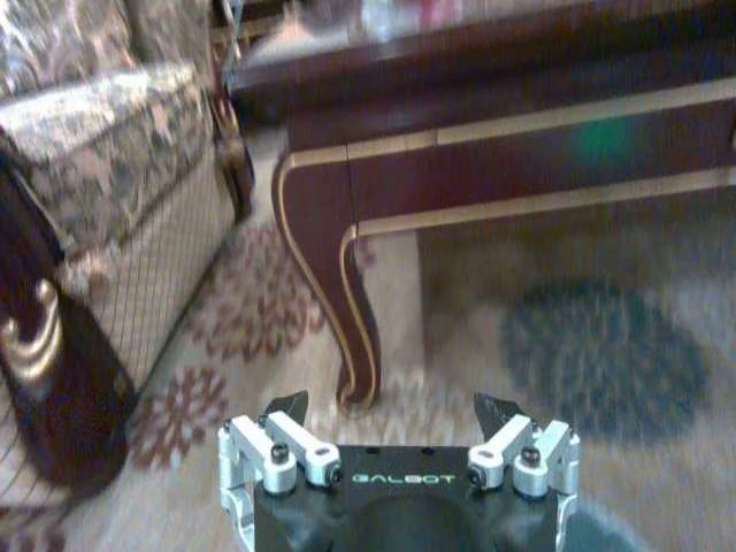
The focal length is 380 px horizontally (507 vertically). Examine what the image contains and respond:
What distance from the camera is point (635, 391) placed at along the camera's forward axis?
666mm

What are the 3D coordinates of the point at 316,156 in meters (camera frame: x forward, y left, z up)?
(0.509, 0.077, 0.124)

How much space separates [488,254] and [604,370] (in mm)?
363

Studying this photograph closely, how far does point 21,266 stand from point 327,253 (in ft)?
1.50

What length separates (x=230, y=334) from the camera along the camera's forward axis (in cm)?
95.5

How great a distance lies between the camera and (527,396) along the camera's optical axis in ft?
2.28

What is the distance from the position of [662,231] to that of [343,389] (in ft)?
2.81

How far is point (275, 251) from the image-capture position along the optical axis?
46.50 inches

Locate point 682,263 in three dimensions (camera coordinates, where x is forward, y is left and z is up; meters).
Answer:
(0.851, -0.712, 0.024)

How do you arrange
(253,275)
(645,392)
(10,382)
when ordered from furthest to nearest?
(253,275)
(645,392)
(10,382)

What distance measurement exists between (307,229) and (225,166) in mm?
737

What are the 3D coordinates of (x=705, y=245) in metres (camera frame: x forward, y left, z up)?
(0.875, -0.787, 0.057)

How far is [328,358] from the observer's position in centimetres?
84.4

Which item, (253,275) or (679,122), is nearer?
(679,122)

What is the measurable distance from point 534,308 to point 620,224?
1.194ft

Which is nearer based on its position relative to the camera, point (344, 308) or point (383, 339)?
point (344, 308)

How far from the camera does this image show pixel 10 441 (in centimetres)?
55.8

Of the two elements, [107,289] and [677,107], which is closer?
[677,107]

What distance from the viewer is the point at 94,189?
0.66m

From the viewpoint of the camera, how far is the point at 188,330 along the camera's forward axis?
3.243ft

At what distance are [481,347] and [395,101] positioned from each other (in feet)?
1.55

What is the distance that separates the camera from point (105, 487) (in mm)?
700

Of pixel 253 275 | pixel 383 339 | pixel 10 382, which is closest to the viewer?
pixel 10 382
